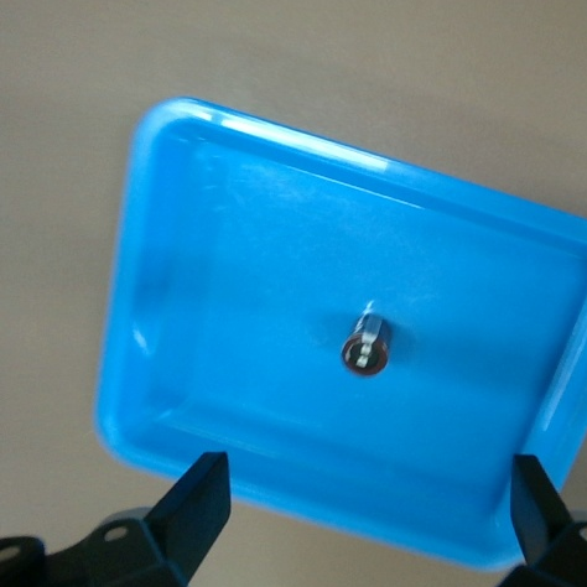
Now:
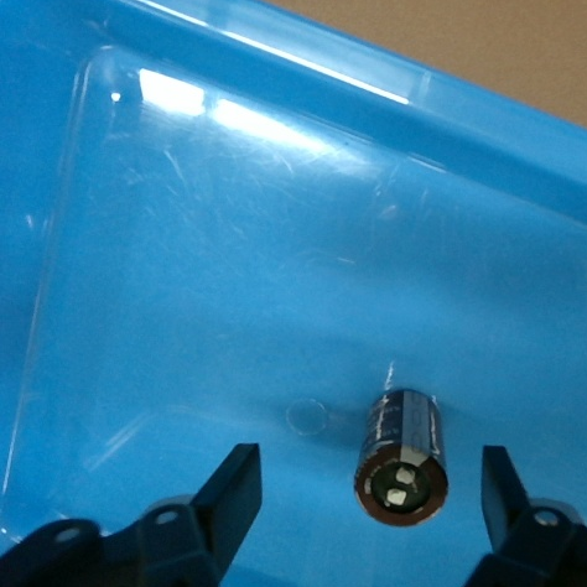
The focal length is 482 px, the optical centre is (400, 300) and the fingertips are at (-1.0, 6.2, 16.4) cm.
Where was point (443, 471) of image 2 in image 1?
[384, 345]
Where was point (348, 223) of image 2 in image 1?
[333, 225]
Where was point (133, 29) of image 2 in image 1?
[215, 136]
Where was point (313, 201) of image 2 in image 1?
[314, 215]
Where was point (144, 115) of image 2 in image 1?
[223, 175]
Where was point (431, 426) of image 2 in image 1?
[382, 328]
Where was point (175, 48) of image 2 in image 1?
[238, 144]
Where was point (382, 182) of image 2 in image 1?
[350, 203]
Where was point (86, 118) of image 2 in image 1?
[193, 178]
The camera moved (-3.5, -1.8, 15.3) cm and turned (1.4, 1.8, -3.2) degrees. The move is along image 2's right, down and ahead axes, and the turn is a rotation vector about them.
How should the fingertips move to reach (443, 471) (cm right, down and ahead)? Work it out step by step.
Same point in image 1: (384, 345)
Lens distortion: small
Without the rotation = (384, 345) rotated by (-1.4, -1.8, 3.2) degrees = (366, 356)
Shift in y = 356 − 471 = -115 px
Pixels from centre = 356 − 300 = 56 px
Depth = (focal length × move down − pixels from centre × move ahead) / shift = (482 × (-1.8) − 56 × 15.3) / (-115) = (-867.6 − 856.8) / (-115) = -1724.4 / (-115) = 15.0 cm
Right of the camera = (x − centre x) × depth / focal length = (443 − 400) × 15.0 / 482 = 1.3 cm
Down from the camera = (y − centre y) × depth / focal length = (471 − 300) × 15.0 / 482 = 5.3 cm
From the fingertips = (right, down, depth) − fingertips = (1.3, 5.3, 15.0) − (-1.0, 6.2, 16.4) = (2.3, -0.9, -1.4) cm
Would closing now pinch that exact spot? maybe
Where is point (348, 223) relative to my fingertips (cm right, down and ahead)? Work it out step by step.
Same point in image 1: (333, 225)
Lens distortion: small, but there's too little parallax to triangulate reliably
Depth by eye ≈ 17.4 cm
Right of the camera = (x − centre x) × depth / focal length = (348 − 400) × 17.4 / 482 = -1.9 cm
Down from the camera = (y − centre y) × depth / focal length = (223 − 300) × 17.4 / 482 = -2.8 cm
From the fingertips = (right, down, depth) − fingertips = (-1.9, -2.8, 17.4) − (-1.0, 6.2, 16.4) = (-0.9, -9.0, 1.0) cm
Would closing now pinch that exact spot? no
